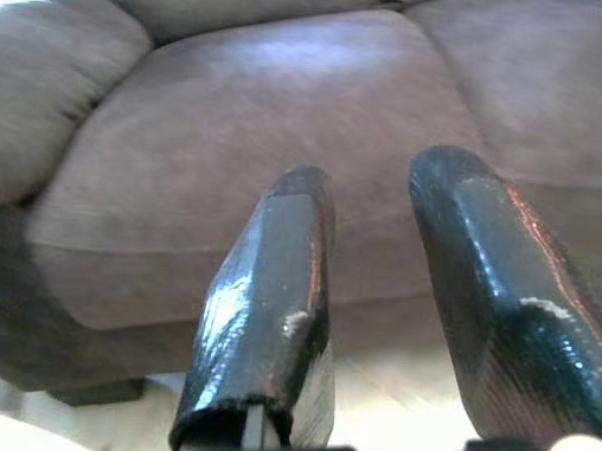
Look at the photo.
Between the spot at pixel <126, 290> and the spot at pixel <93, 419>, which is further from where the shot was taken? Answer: The spot at pixel <93, 419>
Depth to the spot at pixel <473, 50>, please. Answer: Approx. 59.7cm
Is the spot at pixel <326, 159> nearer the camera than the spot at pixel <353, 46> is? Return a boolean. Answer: True
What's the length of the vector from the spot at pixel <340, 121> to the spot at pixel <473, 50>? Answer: Approx. 23.1cm
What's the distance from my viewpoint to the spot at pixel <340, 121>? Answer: Approx. 51.7cm
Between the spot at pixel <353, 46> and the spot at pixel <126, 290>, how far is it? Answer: Approx. 42.9cm
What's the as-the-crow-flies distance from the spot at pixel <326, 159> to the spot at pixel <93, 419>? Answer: Approx. 64.3cm
